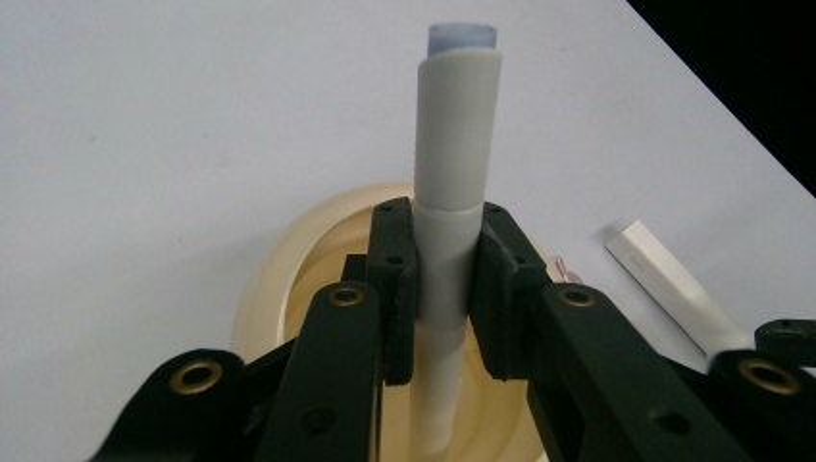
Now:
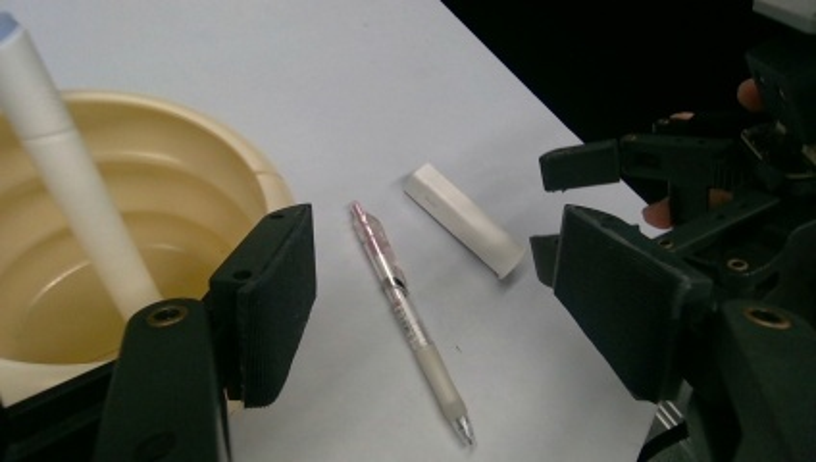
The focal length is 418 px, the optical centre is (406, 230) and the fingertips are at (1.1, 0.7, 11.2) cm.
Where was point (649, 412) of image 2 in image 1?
out of view
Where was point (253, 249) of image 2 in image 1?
[622, 393]
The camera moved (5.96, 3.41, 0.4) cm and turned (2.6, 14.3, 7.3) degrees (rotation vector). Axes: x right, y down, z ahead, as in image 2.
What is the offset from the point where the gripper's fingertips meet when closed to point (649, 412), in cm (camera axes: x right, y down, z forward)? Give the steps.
Match in image 1: out of view, so can't triangulate
Depth by eye ≈ 27.1 cm
Right of the camera ≈ 16.0 cm
Down from the camera ≈ 12.0 cm
Offset = (right, down, depth) − fingertips = (16.0, 12.0, 27.1) − (1.1, 0.7, 11.2) = (14.9, 11.3, 15.9) cm
Is that point where the fingertips would close? no
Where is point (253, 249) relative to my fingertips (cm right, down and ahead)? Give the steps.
Match in image 1: (622, 393)
Lens distortion: small
Corrected for the turn = (622, 393) rotated by (-2.6, -14.3, -7.3) degrees = (523, 378)
Disparity in x = 523 − 253 = 270 px
Pixels from centre = 523 − 406 = 117 px
Depth = (focal length × move right − pixels from centre × move ahead) / disparity = (418 × 5.96 − 117 × 0.4) / 270 = (2491.28 − 46.8) / 270 = 2444.48 / 270 = 9.1 cm
Right of the camera = (x − centre x) × depth / focal length = (253 − 406) × 9.1 / 418 = -3.3 cm
Down from the camera = (y − centre y) × depth / focal length = (249 − 230) × 9.1 / 418 = 0.4 cm
Offset = (right, down, depth) − fingertips = (-3.3, 0.4, 9.1) − (1.1, 0.7, 11.2) = (-4.4, -0.3, -2.1) cm
Is that point where the fingertips would close? maybe
